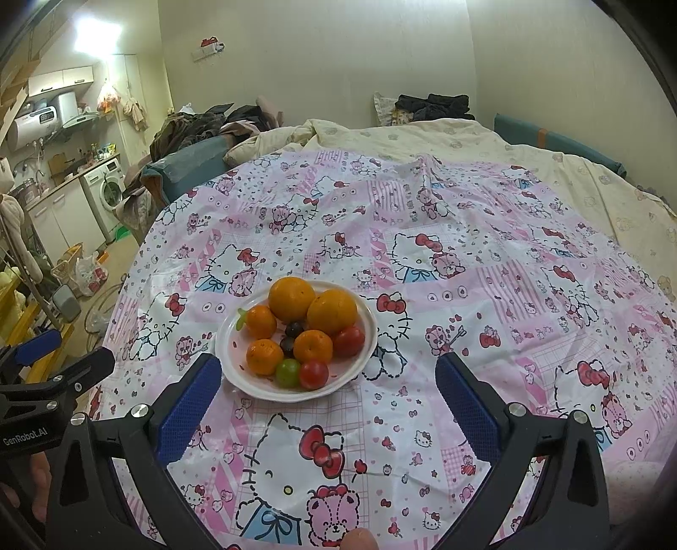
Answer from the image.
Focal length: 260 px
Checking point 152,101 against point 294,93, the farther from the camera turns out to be point 152,101.
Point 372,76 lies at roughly 49 inches from the camera.
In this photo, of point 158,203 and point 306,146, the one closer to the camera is point 158,203.
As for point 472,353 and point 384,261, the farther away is point 384,261.
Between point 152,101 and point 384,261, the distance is 144 inches.
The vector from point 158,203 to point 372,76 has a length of 58 inches.
